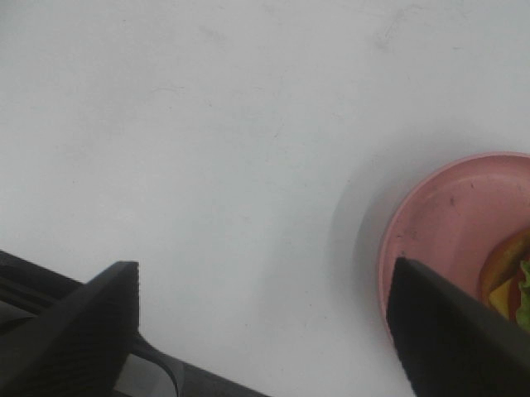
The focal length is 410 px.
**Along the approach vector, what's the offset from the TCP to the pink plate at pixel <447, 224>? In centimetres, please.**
19.5

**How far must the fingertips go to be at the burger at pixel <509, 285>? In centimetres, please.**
23.8

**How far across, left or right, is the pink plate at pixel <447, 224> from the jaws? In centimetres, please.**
15.0 right

